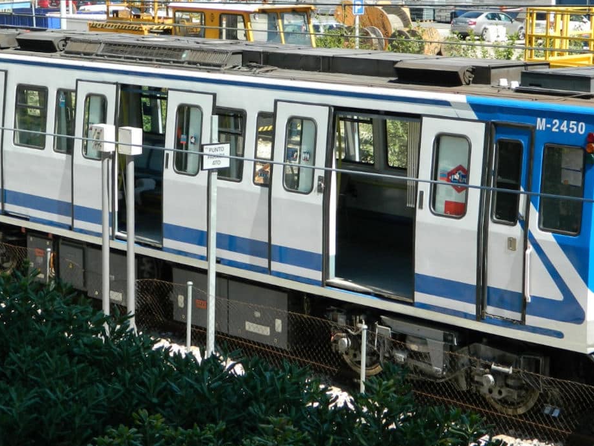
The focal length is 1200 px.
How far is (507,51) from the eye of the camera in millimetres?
26823

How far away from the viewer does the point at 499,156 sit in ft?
35.3

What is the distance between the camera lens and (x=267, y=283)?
12880 millimetres

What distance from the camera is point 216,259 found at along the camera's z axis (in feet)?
43.5

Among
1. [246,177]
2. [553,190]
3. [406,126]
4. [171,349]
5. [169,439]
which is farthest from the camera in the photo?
[406,126]

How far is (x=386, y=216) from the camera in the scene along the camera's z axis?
47.8 ft

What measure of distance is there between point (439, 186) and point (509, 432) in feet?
7.74

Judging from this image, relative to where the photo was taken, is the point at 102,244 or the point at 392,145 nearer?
the point at 102,244

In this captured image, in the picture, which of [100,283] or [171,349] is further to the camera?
[100,283]

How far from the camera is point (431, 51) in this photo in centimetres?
3339

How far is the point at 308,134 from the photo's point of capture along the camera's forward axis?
12236 millimetres

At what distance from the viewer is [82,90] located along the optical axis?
1433 cm

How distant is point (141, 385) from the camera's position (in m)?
6.03

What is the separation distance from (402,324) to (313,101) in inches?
95.1

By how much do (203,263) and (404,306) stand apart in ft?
8.76

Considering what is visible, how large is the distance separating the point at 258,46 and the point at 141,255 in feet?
9.53

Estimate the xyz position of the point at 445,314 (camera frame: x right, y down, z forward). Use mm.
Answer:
(1389, 857, 11280)

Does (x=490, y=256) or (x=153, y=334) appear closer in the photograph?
(x=153, y=334)

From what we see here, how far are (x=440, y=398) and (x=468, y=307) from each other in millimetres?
1012

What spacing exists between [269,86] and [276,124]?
1.35 feet

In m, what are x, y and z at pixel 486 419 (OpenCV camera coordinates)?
(1.78, 1.84, 11.29)

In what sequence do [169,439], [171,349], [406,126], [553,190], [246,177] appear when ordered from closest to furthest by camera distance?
1. [169,439]
2. [171,349]
3. [553,190]
4. [246,177]
5. [406,126]

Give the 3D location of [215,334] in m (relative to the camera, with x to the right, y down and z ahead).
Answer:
(-0.89, 1.21, 12.99)
